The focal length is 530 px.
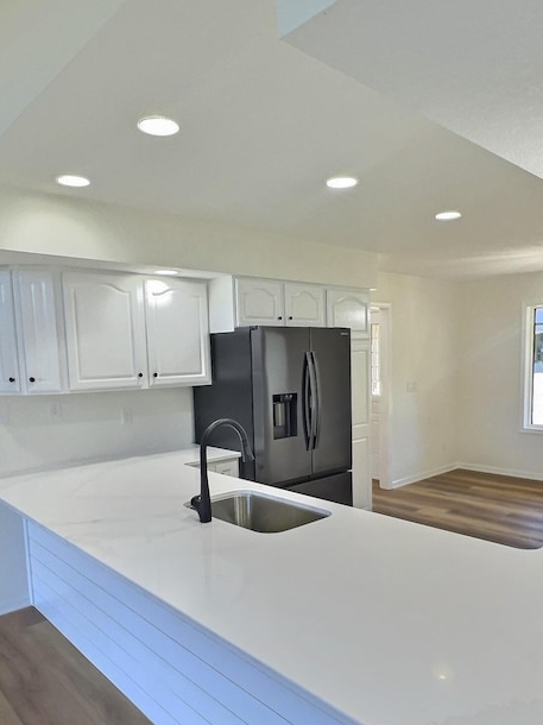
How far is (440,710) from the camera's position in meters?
0.84

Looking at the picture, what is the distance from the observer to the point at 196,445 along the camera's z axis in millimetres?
3703

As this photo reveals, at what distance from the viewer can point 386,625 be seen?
1.14 m

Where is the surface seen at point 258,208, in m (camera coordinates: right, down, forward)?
(-0.07, -0.83, 3.02)

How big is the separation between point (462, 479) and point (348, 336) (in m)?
3.11

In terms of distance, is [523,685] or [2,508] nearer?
[523,685]

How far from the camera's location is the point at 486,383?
6335mm

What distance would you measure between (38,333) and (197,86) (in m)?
1.71

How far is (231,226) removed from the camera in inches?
135

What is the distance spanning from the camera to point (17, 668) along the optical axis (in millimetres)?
2560

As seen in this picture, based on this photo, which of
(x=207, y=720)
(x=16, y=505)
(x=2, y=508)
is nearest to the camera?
(x=207, y=720)

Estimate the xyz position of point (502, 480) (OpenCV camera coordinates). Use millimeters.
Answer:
(2670, 1374, 5871)

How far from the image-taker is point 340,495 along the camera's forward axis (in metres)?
3.78

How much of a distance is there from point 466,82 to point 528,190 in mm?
1732

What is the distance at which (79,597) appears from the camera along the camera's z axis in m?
2.63

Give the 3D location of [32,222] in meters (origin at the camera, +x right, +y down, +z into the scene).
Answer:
(-1.14, -0.65, 2.67)

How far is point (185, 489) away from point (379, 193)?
175 centimetres

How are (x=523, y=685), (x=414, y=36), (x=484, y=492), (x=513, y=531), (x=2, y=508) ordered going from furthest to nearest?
(x=484, y=492)
(x=513, y=531)
(x=2, y=508)
(x=414, y=36)
(x=523, y=685)

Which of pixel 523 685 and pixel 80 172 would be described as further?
pixel 80 172

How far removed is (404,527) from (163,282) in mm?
2151

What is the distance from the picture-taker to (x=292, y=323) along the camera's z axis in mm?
3751

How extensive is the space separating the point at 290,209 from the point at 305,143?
3.01 ft
